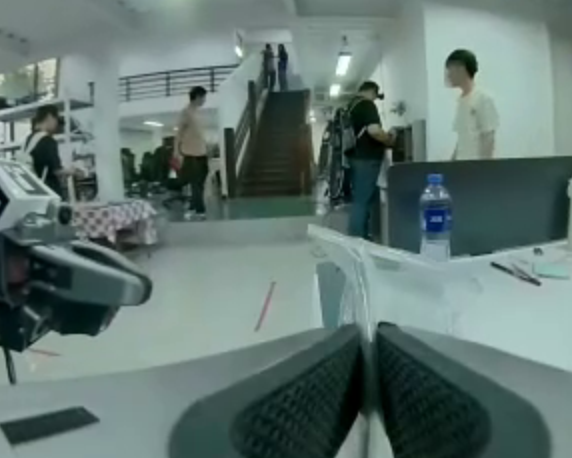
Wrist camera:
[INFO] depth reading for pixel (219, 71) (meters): 3.4
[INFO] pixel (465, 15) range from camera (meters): 1.9
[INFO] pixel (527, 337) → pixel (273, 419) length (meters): 0.5
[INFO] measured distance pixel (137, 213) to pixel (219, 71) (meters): 1.9
